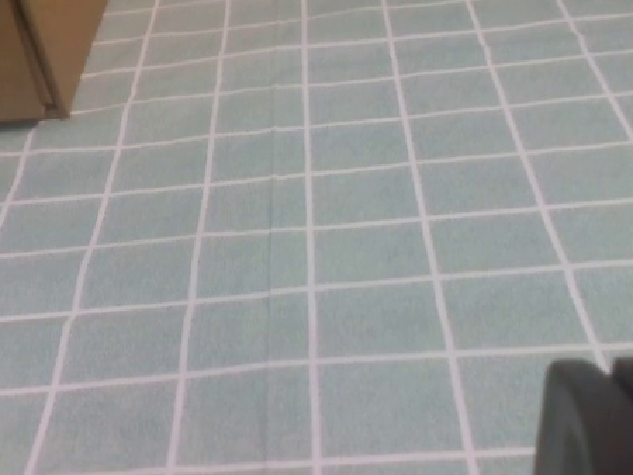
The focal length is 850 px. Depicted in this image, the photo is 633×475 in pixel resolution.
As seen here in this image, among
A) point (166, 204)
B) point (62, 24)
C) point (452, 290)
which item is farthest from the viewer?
point (62, 24)

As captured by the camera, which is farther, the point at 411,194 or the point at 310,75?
the point at 310,75

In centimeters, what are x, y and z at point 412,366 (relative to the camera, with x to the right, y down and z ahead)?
(3.3, 4.4, 29.0)

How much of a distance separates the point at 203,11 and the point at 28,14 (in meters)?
0.15

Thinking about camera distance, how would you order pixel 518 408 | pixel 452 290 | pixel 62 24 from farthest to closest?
1. pixel 62 24
2. pixel 452 290
3. pixel 518 408

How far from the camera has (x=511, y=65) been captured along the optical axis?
1.469 feet

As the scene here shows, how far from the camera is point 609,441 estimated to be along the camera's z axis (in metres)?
0.09

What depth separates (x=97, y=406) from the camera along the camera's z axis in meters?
0.28

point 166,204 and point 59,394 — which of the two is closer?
point 59,394

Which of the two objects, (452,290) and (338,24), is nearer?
(452,290)

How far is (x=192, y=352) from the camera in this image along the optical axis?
30.3cm

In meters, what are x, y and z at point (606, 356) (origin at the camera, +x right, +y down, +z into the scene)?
(0.096, 0.040, 0.287)

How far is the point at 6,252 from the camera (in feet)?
1.16

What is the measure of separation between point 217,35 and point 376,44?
0.310 ft

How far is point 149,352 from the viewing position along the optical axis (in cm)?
30.4

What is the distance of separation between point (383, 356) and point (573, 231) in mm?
100

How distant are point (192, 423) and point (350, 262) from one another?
3.75 inches

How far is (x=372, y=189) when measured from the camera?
1.223ft

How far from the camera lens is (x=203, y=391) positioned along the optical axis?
287 millimetres

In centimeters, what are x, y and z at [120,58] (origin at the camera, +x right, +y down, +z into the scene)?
(-11.2, -10.3, 48.7)

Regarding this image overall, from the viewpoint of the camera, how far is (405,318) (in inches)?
12.14

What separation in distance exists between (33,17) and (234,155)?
114 millimetres

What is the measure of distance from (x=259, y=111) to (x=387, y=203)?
4.03 inches
